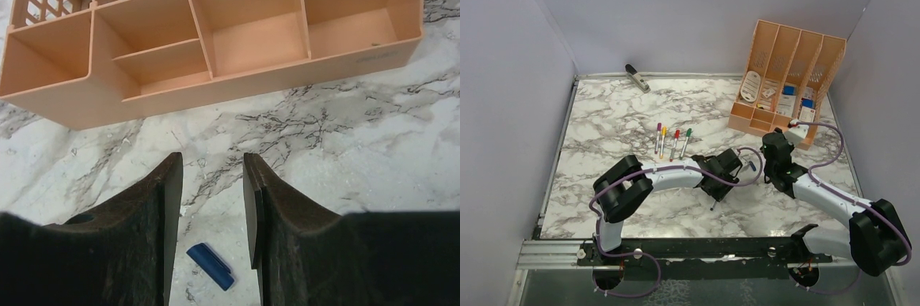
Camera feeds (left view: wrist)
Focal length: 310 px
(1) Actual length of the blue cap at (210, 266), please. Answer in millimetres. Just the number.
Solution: 41
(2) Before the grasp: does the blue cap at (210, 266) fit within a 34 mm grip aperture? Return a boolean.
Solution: true
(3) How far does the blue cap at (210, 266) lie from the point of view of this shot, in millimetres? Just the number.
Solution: 239
